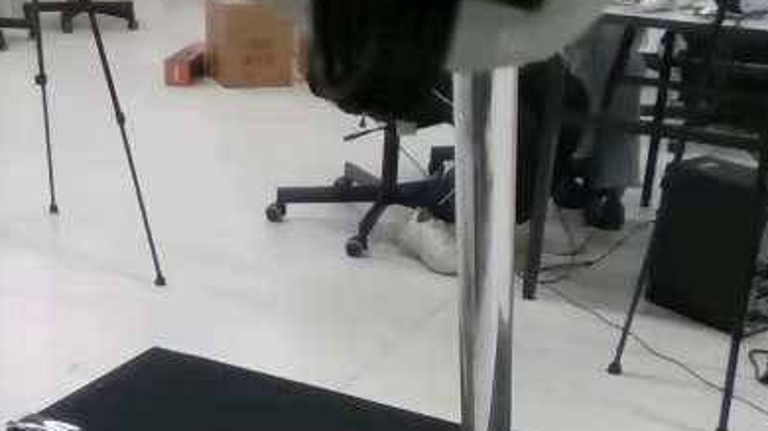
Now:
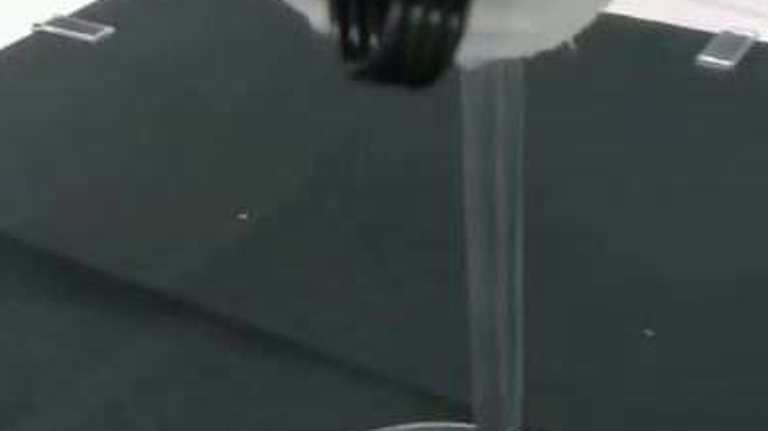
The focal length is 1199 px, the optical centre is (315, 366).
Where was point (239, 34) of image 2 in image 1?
out of view
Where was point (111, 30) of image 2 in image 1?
[78, 430]
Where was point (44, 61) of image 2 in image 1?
out of view
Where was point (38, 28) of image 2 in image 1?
[12, 425]
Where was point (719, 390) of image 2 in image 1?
out of view
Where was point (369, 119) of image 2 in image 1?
out of view
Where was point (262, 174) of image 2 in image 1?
out of view
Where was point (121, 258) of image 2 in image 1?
out of view
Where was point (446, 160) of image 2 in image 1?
out of view
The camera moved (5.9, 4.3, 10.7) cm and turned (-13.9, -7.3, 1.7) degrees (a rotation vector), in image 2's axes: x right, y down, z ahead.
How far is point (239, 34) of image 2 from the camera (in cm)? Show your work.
In image 1: out of view, so can't triangulate
Estimated depth ≈ 66.8 cm
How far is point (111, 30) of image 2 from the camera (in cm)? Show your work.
In image 1: (78, 430)
Lens distortion: small
With the camera's turn undone = (78, 430) rotated by (13.9, 7.3, -1.7) degrees = (230, 142)
Disparity in x = 230 − 111 = 119 px
Pixels from centre = 230 − 315 = -85 px
Depth = (focal length × move right − pixels from centre × move ahead) ÷ disparity = (1199 × 5.9 − (-85) × 10.7) ÷ 119 = (7074.1 − (-909.5)) ÷ 119 = 7983.6 ÷ 119 = 67.1 cm
